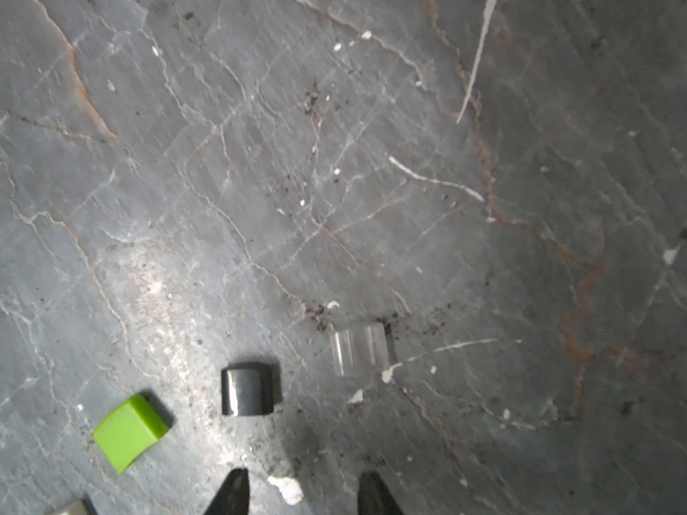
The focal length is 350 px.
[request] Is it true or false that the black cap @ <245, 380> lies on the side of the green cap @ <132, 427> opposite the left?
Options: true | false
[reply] true
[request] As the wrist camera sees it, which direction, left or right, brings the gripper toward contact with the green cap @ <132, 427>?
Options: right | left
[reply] left
